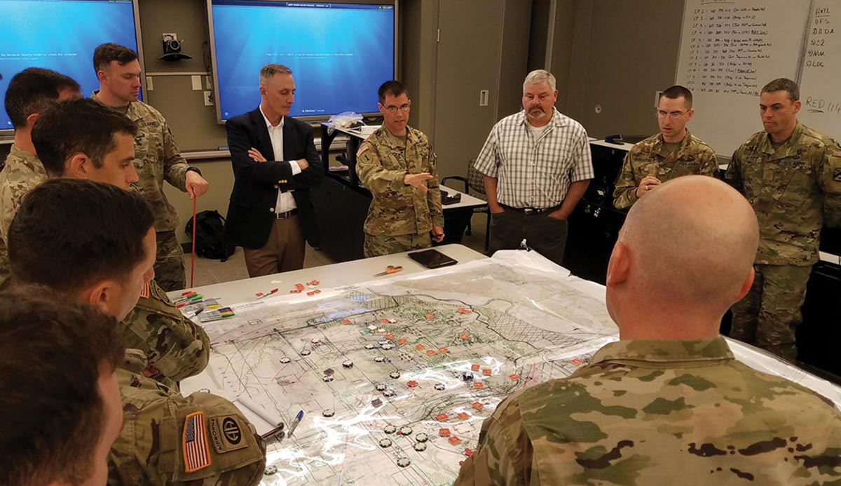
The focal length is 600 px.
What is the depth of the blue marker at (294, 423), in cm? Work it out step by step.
Opposite edges: (303, 410), (286, 437)
Physical size across the line of sight ~ 8.1 cm
Size in pixels = sqrt((303 - 286)**2 + (437 - 410)**2) = 32 px
Depth = focal length * physical size / size in pixels = 600 * 8.1 / 32 = 151.9 cm
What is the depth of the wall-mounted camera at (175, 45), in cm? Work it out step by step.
Opposite edges: (158, 57), (192, 57)
Physical size across the line of sight ~ 25.3 cm
Size in pixels = 192 - 158 = 34 px
Depth = focal length * physical size / size in pixels = 600 * 25.3 / 34 = 446.5 cm
